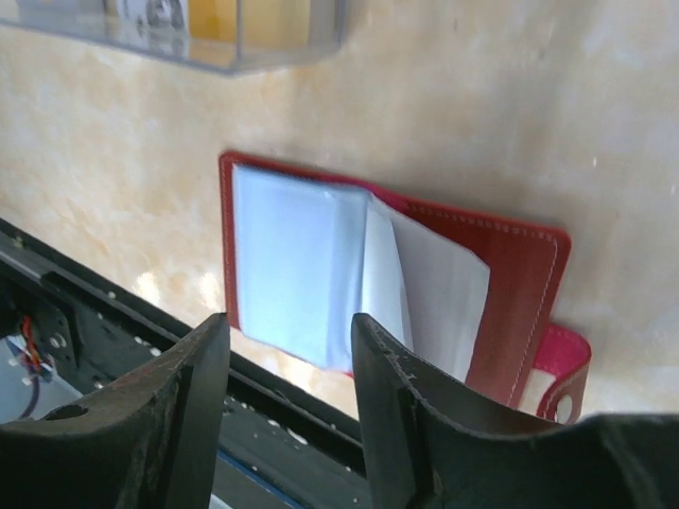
How far is the red card holder @ 522,248 in front of your fingers, counting only the direction they point in cm?
Answer:
around 2.8 centimeters
What lateral offset separates the red card holder @ 522,248 from the gripper's fingertips in cm?
Answer:
right: 8.3 centimeters
